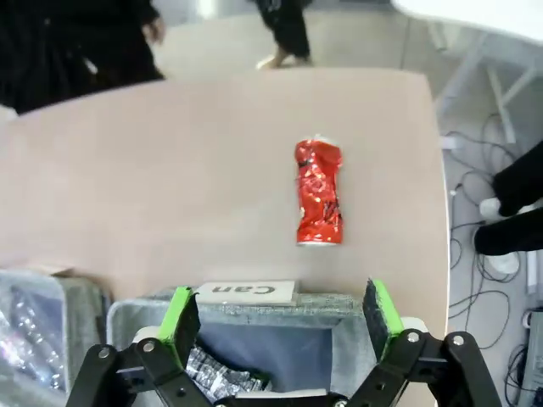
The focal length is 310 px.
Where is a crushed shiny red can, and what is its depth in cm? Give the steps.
Location: (318, 204)
Edge pixels: (318, 139), (319, 242)
Size in pixels = √((319 - 318)² + (242 - 139)²) = 103 px
Physical size ≈ 11.5 cm
Depth = focal length × physical size / size in pixels = 310 × 11.5 / 103 = 34.6 cm
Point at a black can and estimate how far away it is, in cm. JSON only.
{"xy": [222, 374], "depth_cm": 30.6}
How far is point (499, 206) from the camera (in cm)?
100.1
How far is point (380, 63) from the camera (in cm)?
130.9
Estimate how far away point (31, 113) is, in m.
0.481
